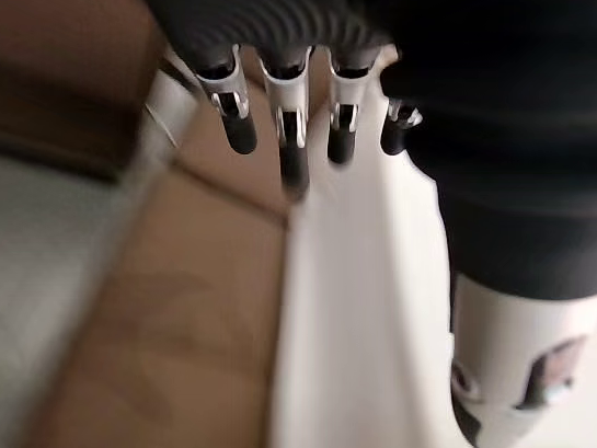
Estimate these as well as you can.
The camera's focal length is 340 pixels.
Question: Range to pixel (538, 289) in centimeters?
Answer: Approximately 6.3 cm.

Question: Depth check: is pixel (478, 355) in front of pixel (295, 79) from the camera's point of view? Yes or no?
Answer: Yes

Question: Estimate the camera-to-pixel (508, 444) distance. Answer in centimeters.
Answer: Roughly 8.7 cm.

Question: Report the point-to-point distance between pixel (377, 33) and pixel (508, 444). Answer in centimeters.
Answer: Approximately 10.2 cm.

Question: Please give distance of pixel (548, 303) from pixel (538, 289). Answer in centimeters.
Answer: Somewhere around 0.4 cm.

